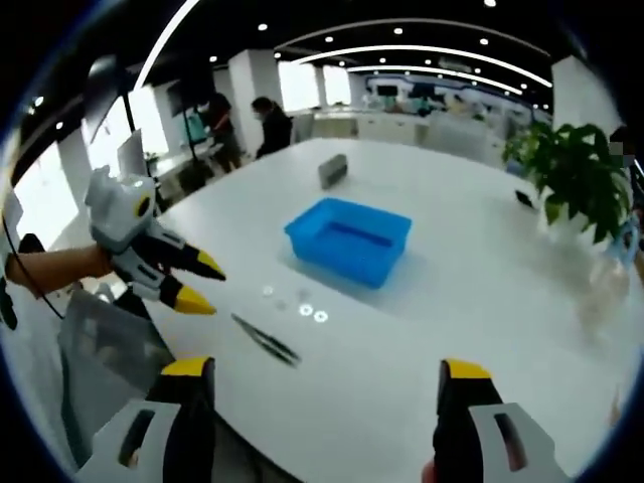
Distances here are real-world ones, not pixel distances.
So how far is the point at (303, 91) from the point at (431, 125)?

My estimate is 4.810 m.

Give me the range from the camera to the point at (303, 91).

About 4.370 m.

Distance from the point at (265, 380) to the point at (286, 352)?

roughly 0.043 m

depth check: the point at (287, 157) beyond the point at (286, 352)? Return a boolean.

True

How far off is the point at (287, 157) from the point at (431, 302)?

Estimated: 0.851 m.

